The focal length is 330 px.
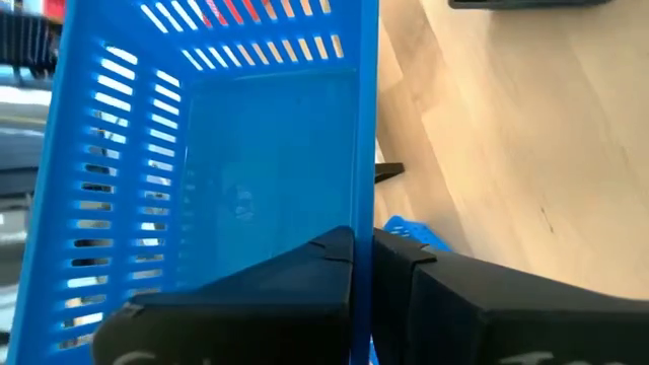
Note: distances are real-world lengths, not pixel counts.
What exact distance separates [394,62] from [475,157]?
0.141 meters

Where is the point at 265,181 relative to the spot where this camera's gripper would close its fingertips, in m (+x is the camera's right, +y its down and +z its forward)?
(-0.043, -0.021, 0.069)

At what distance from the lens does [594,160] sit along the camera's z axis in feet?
0.839

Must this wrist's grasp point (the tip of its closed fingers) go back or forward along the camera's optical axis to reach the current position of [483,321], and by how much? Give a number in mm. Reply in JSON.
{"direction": "back", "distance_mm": 71}

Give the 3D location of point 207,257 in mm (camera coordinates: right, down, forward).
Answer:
(-64, 39, 176)

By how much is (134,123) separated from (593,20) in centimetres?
32.8

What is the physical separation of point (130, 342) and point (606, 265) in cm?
33.4

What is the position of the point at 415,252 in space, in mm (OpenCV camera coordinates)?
(20, 15, 72)

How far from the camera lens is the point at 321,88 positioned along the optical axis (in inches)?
7.20

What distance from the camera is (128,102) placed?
0.549ft

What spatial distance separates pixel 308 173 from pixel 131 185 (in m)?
0.091

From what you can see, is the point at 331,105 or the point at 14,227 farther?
the point at 14,227

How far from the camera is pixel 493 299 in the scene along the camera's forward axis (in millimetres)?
42

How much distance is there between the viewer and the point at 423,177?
36.0cm

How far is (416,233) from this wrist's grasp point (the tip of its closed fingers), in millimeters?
233

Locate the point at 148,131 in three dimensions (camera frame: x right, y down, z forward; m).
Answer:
(-0.096, -0.029, 0.175)

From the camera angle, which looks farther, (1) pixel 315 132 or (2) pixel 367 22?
(1) pixel 315 132

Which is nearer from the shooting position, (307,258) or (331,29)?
(307,258)

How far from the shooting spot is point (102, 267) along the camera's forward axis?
0.151m

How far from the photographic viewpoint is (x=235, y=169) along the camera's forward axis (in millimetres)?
183

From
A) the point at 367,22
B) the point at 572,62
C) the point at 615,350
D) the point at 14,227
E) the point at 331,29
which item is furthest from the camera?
the point at 14,227

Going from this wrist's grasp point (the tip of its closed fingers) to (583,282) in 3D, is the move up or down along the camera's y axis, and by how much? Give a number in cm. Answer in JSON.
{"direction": "down", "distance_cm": 6.2}

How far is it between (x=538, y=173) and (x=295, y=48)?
0.782 ft

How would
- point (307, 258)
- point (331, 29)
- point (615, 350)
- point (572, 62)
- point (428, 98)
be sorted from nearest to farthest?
1. point (615, 350)
2. point (307, 258)
3. point (331, 29)
4. point (572, 62)
5. point (428, 98)

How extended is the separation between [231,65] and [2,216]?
2.977 meters

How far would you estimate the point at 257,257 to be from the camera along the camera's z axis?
169 millimetres

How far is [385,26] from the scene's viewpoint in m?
0.375
